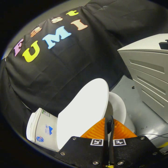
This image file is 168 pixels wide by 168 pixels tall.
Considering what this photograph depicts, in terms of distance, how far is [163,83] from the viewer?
0.489 feet

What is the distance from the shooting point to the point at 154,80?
20.1cm

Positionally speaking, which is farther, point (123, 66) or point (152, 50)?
point (123, 66)

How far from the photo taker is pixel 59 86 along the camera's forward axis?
1.035 meters

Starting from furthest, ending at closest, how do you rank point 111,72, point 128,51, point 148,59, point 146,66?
point 111,72, point 128,51, point 146,66, point 148,59

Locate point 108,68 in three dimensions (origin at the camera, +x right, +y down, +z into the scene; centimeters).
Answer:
(35.6, -27.3, 109.1)

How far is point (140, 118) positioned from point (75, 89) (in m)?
0.881

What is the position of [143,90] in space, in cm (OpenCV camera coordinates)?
(35.4, 4.0, 35.7)

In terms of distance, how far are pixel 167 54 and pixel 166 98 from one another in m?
0.215

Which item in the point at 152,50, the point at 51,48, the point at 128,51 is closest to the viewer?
the point at 152,50

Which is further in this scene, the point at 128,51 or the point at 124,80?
the point at 124,80

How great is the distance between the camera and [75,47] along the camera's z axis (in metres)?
0.943

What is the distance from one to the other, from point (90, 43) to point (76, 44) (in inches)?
7.59

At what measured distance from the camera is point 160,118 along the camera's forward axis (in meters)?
0.281

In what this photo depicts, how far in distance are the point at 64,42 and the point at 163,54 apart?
1.112 metres

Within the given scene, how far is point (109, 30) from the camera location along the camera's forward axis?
0.796 m

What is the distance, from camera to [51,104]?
106.7 cm

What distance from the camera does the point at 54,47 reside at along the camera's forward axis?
90.8 centimetres

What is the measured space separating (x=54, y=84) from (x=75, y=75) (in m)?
0.340

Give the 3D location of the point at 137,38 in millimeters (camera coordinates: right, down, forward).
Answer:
(536, -625, 563)

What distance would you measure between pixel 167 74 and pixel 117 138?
0.229 m

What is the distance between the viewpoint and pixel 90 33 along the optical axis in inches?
35.88

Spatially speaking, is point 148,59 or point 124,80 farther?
point 124,80
